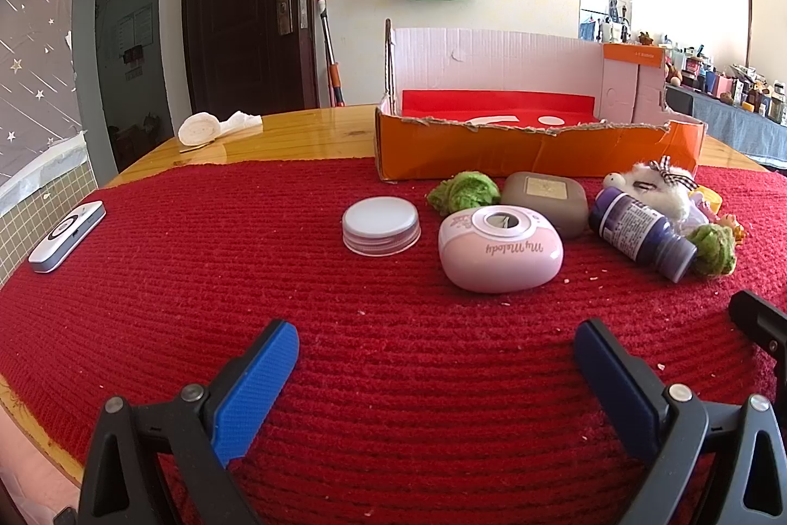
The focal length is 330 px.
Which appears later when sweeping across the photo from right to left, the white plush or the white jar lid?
the white jar lid

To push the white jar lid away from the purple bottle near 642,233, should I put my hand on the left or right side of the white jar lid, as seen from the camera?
right

